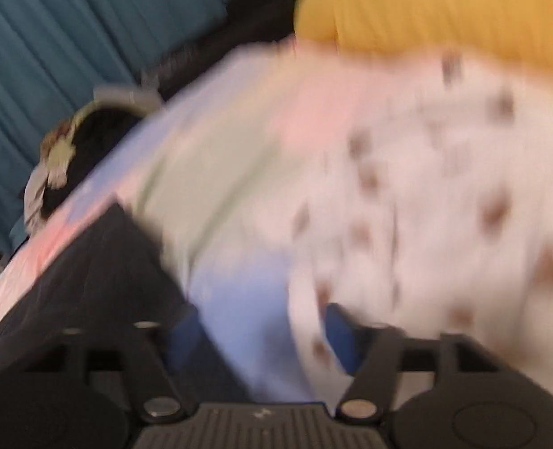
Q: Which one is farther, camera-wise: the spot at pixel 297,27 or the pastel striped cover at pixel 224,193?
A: The farther one is the spot at pixel 297,27.
